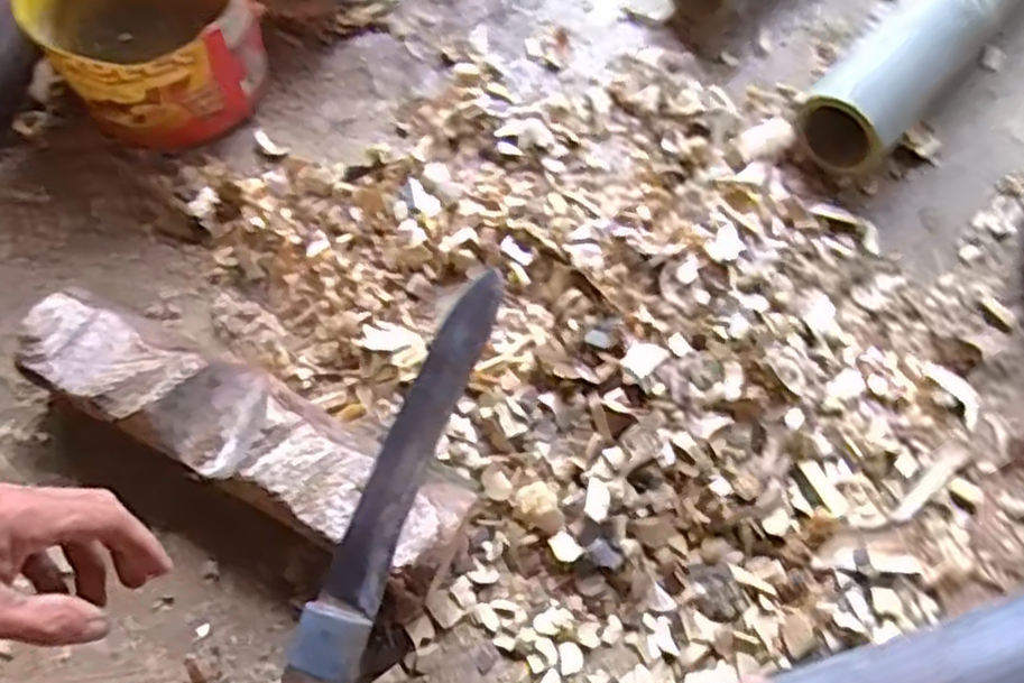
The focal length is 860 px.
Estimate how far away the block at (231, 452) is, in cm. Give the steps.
Edges: (42, 300), (449, 561)
Actual span: about 31.8 cm
Span in pixels = sqrt((449 - 42)^2 + (561 - 300)^2) = 483 px
Distance = focal length * actual span / span in pixels = 860 * 31.8 / 483 = 56.6 cm
